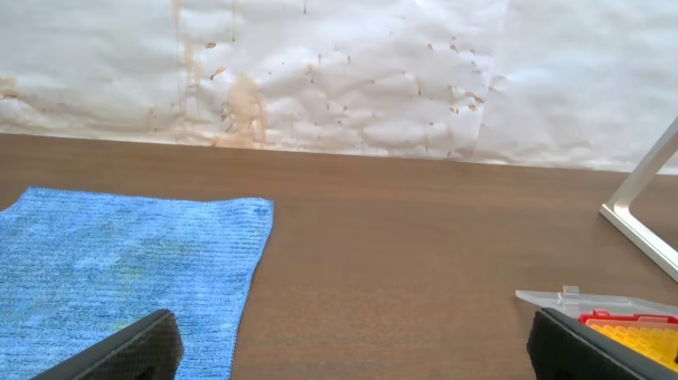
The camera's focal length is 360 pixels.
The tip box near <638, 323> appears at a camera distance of 0.267 m.
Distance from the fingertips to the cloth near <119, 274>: 0.315 m.
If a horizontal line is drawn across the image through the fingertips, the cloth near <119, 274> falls above it.
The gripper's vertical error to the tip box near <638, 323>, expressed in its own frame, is 0.128 m down.
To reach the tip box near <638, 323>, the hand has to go right.
